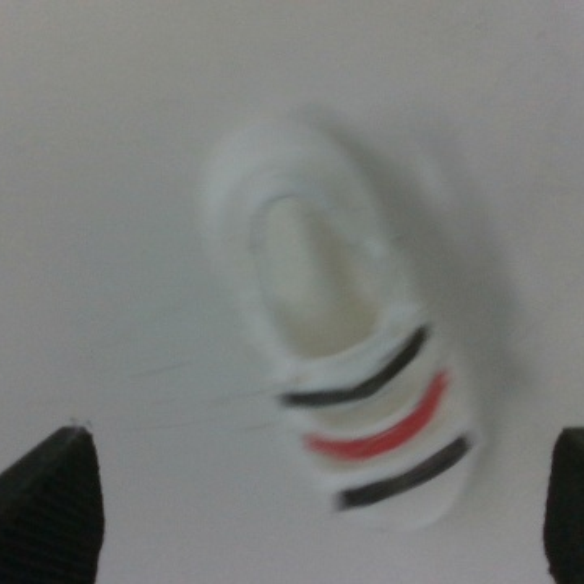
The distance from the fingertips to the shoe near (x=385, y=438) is 9.8 cm.
